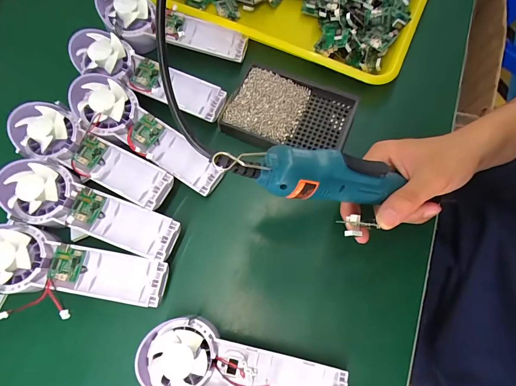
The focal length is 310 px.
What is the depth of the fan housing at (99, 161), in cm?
31.0
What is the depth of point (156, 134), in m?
0.297
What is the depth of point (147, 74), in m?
0.318
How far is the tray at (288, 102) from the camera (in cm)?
34.4
